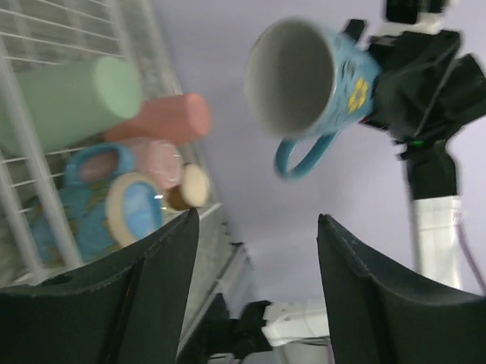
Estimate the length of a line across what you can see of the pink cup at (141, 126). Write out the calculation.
Real size ≈ 14.5 cm
Edges: (104, 133), (211, 115)
Apparent size = √((211 - 104)² + (133 - 115)²) = 109 px
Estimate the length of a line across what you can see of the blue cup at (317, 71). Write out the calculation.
Real size ≈ 8.4 cm
Edges: (261, 126), (351, 39)
Apparent size = √((351 - 261)² + (126 - 39)²) = 125 px
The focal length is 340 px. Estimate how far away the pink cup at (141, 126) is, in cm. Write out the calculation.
Depth = focal length × real size / apparent size = 340 × 14.5 / 109 = 45.2 cm
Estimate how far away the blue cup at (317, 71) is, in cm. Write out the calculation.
Depth = focal length × real size / apparent size = 340 × 8.4 / 125 = 22.8 cm
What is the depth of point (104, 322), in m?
0.068
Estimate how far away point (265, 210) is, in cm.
88.4
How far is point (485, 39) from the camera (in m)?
0.674
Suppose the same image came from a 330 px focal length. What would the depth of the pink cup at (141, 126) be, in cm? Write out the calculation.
Depth = focal length × real size / apparent size = 330 × 14.5 / 109 = 43.9 cm
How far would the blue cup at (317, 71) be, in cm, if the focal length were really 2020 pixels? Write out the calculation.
Depth = focal length × real size / apparent size = 2020 × 8.4 / 125 = 135.7 cm
